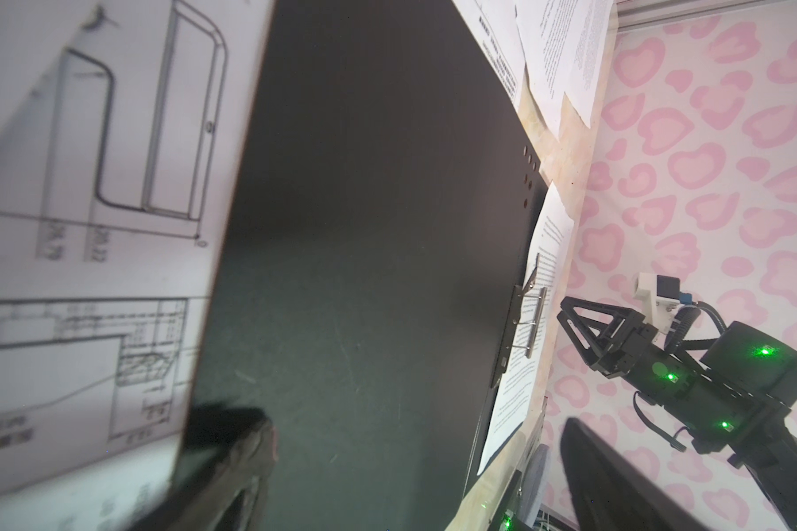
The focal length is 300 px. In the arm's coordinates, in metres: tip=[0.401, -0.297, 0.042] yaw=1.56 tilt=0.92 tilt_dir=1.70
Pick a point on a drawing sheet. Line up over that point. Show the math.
Drawing sheet: at (122, 137)
Going straight down, the gripper lands at: (334, 382)
Error right in the picture ≈ -0.040 m
Error up in the picture ≈ 0.083 m
Picture right, in the arm's axes = (cos(yaw), sin(yaw)) = (cos(1.56), sin(1.56)) = (0.011, 1.000)
Picture up, in the arm's axes = (-sin(yaw), cos(yaw)) = (-1.000, 0.011)
Move = error right × picture right + error up × picture up = -0.040 × (0.011, 1.000) + 0.083 × (-1.000, 0.011) = (-0.083, -0.039) m
Goal = tip + move = (0.401, -0.297) + (-0.083, -0.039) = (0.318, -0.336) m
Length of the move = √((-0.083)² + (-0.039)²) = 0.092 m
Lined up before moving (within 0.02 m)? 0.092 ≥ 0.02, so no
